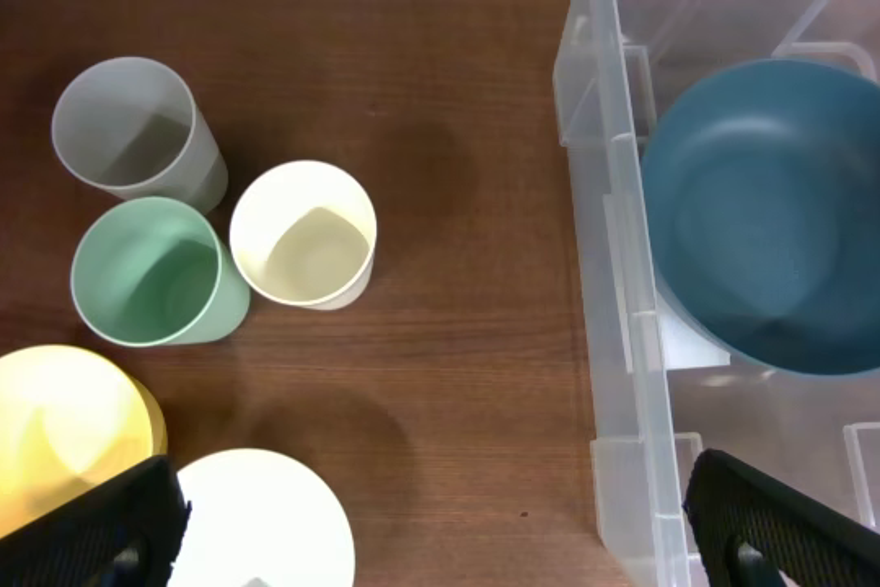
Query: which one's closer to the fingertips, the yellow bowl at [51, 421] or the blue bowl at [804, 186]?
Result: the yellow bowl
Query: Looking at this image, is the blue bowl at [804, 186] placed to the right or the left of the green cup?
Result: right
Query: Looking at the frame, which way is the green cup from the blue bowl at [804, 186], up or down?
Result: down
